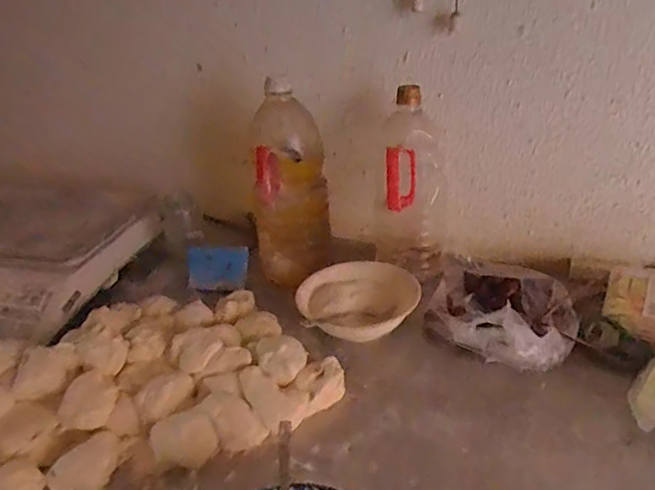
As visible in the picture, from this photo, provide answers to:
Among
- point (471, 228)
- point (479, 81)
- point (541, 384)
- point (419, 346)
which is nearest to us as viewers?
point (541, 384)

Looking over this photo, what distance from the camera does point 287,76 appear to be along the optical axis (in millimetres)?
933

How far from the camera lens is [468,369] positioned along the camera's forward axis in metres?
0.662

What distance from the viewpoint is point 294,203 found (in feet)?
2.699

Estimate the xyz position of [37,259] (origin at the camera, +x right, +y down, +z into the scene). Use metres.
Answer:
(-0.414, 0.020, 0.766)

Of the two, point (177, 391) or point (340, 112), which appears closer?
point (177, 391)

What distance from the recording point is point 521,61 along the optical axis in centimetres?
75.7

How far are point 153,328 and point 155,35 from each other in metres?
0.474

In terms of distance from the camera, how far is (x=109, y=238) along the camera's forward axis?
0.881 m

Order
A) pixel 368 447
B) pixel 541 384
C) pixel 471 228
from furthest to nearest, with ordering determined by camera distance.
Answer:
pixel 471 228 > pixel 541 384 > pixel 368 447

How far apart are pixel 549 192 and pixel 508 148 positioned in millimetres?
93

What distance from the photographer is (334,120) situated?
935mm

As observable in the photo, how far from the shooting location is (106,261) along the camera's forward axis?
0.872 m

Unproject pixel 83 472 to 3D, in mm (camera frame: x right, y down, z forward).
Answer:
(-249, 232, 547)

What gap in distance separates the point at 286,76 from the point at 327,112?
9.5 centimetres

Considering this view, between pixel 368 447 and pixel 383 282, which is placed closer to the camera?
pixel 368 447

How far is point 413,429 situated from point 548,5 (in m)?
0.572

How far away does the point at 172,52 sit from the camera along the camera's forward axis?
924mm

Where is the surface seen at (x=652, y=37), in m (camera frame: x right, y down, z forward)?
(0.413, -0.264, 0.680)

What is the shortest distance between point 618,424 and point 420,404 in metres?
0.209

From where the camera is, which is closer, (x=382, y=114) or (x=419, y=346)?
(x=419, y=346)

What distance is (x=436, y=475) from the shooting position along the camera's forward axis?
52.7 cm

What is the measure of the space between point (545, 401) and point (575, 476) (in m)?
0.099
